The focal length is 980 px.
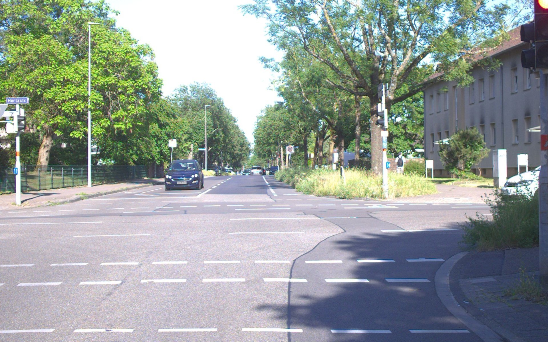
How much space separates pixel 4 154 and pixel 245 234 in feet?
85.5

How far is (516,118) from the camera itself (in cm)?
5412

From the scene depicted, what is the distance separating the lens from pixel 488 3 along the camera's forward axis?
37376 mm

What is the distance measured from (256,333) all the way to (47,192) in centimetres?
3104

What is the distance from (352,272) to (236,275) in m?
1.49

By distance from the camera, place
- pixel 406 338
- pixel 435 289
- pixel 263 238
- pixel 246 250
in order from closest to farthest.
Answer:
pixel 406 338, pixel 435 289, pixel 246 250, pixel 263 238

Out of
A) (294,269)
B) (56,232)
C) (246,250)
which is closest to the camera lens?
(294,269)

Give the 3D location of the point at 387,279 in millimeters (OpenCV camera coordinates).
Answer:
(1380, 1327, 11694)

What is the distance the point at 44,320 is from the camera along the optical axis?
29.2 feet

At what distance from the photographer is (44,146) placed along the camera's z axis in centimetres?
6894

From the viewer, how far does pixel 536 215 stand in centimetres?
1472

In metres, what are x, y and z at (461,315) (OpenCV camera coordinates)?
(1.79, 1.39, 9.22)

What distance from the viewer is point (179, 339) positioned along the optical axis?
7.86m

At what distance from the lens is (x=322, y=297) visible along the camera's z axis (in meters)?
10.4

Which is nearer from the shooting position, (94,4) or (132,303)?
(132,303)

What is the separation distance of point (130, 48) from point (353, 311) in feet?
147

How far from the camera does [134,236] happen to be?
18.2 metres

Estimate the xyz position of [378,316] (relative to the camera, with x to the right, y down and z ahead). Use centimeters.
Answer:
(99, 138, 914)

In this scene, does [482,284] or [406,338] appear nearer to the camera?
[406,338]

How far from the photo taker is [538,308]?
9269 millimetres

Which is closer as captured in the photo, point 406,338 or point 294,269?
point 406,338

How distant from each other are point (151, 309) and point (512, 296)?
12.0 ft

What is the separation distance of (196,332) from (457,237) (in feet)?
32.9
